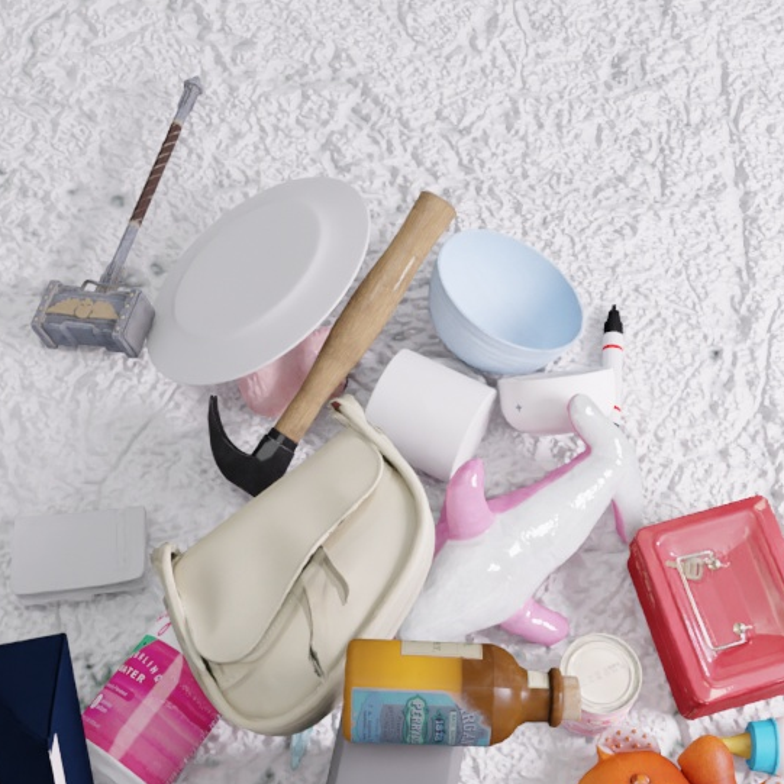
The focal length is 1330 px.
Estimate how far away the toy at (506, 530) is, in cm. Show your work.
Edges: (586, 395), (419, 641)
Actual size across the line of sight ≈ 25.1 cm
Size in the image = √((586 - 419)² + (641 - 395)²) = 297 px
Depth = focal length × actual size / size in the image = 1330 × 25.1 / 297 = 112.4 cm
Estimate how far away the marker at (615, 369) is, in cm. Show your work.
Edges: (613, 305), (613, 419)
Actual size across the line of sight ≈ 10.6 cm
Size in the image = 419 - 305 = 114 px
Depth = focal length × actual size / size in the image = 1330 × 10.6 / 114 = 123.7 cm
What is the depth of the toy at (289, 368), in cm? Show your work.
Edges: (238, 392), (330, 332)
Actual size across the line of sight ≈ 10.1 cm
Size in the image = √((330 - 238)² + (392 - 332)²) = 110 px
Depth = focal length × actual size / size in the image = 1330 × 10.1 / 110 = 122.1 cm
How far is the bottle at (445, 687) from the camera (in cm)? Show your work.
Edges: (341, 693), (580, 697)
Actual size across the line of sight ≈ 15.9 cm
Size in the image = √((580 - 341)² + (697 - 693)²) = 239 px
Depth = focal length × actual size / size in the image = 1330 × 15.9 / 239 = 88.5 cm
